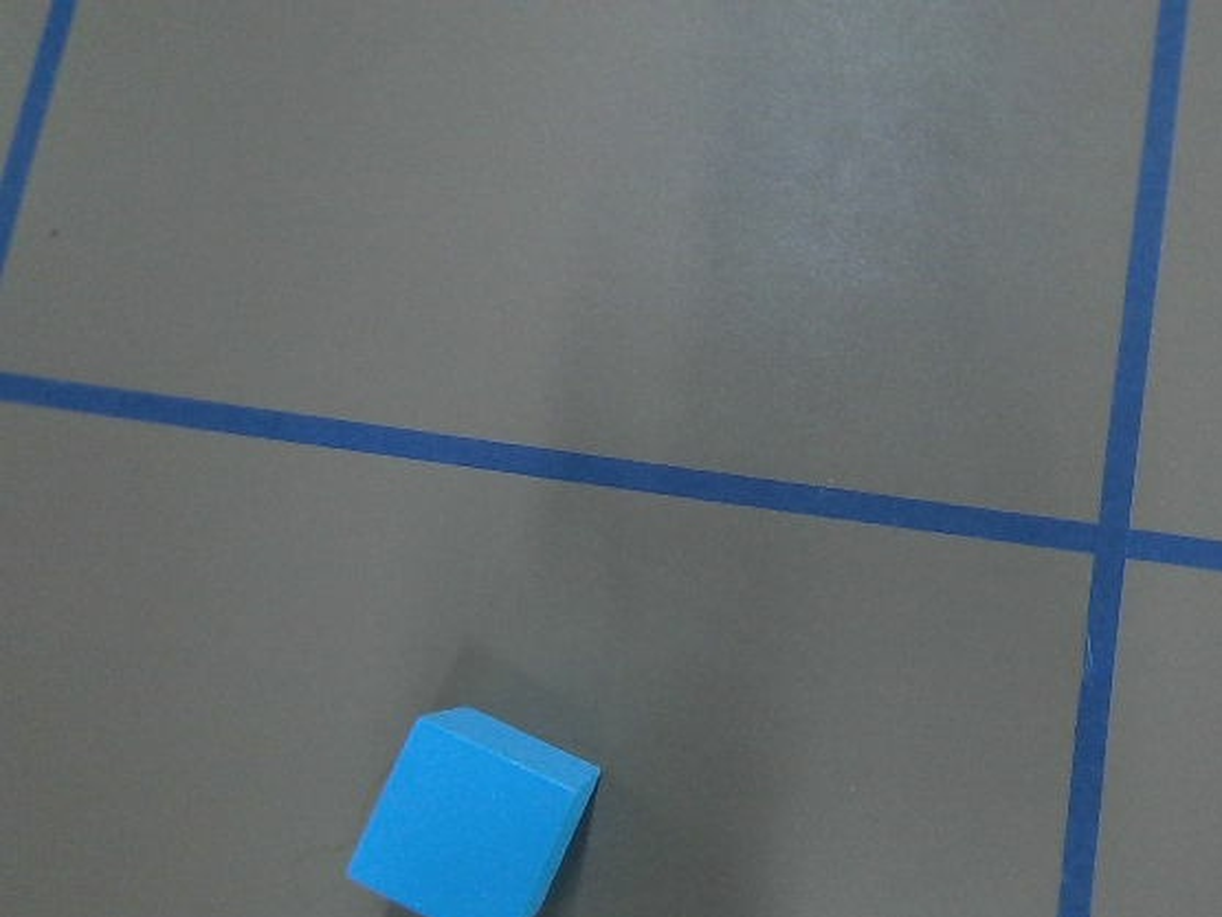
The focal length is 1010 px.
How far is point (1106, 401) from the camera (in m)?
0.34
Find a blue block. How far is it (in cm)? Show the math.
Pixel: (471, 825)
Opposite edges: (387, 784), (559, 864)
Span in pixels = √((559 - 387)² + (864 - 784)²) = 190 px
Real span ≈ 5.2 cm
Depth = focal length · real span / span in pixels = 1010 · 5.2 / 190 = 27.6 cm
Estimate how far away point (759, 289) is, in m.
0.35
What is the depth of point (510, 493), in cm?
34.6
